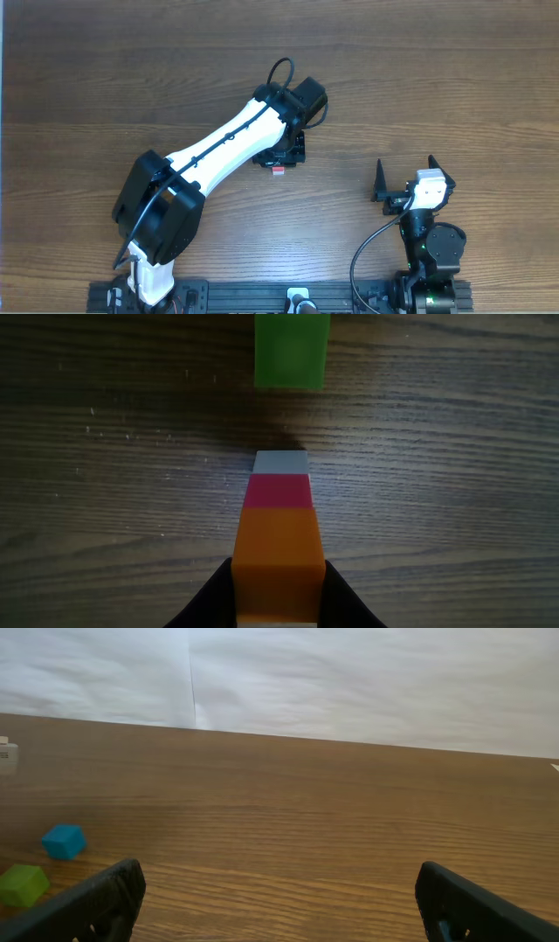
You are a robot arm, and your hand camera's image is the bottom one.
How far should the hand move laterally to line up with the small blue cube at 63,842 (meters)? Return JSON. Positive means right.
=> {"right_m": -0.233}
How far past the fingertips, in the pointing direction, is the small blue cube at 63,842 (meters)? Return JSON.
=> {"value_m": 0.163}
